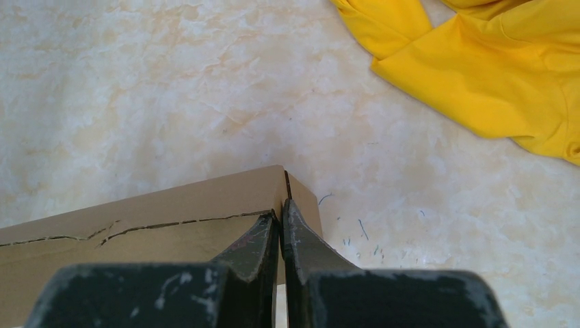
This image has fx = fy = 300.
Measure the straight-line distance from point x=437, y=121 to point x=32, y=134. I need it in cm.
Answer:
About 57.0 cm.
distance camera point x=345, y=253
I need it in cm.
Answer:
Estimated at 32.7 cm.
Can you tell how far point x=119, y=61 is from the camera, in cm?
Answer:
44.2 cm.
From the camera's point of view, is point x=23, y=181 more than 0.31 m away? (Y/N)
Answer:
Y
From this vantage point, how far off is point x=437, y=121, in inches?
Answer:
Around 13.3 in.
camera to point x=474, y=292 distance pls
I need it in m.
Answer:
Approximately 0.032 m.
